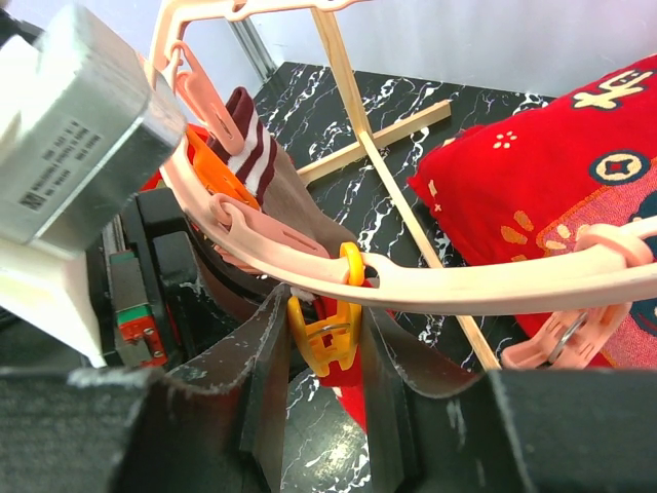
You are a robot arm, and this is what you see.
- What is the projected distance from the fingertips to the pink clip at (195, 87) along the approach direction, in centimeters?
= 13.9
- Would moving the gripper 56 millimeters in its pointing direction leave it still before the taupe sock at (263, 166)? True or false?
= true
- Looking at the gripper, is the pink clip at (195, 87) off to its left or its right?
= left
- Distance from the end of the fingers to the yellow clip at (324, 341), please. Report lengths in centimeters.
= 1.5
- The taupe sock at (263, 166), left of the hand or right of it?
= left
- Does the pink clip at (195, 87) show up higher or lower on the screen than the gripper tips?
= higher
